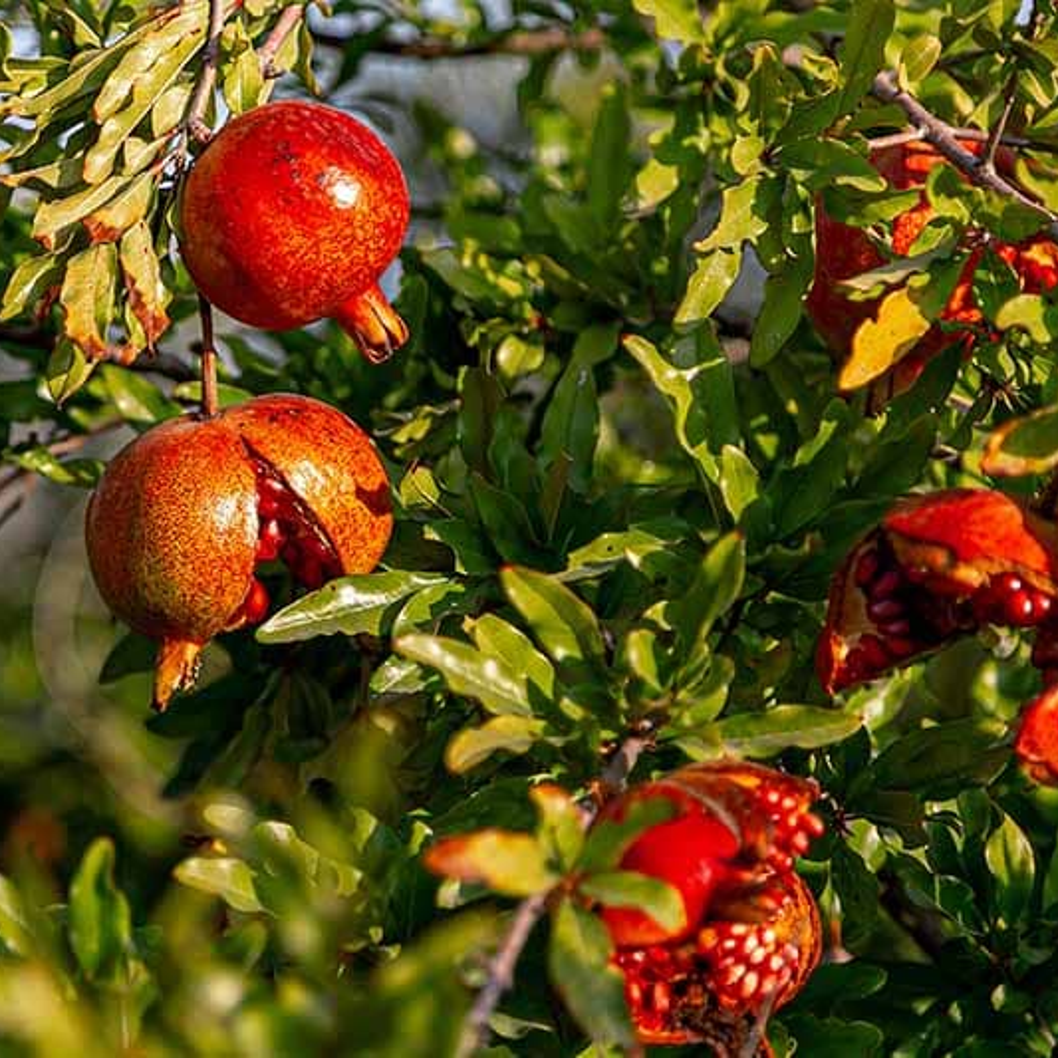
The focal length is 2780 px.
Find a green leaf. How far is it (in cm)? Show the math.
Position in the image: (346, 606)
Edges: (257, 636), (447, 578)
Apparent size = √((447 - 257)² + (636 - 578)²) = 199 px
Actual size ≈ 6.1 cm
Distance = focal length × actual size / apparent size = 2780 × 6.1 / 199 = 85.2 cm
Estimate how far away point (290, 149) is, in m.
0.833
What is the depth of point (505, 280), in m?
1.086
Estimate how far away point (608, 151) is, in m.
1.119
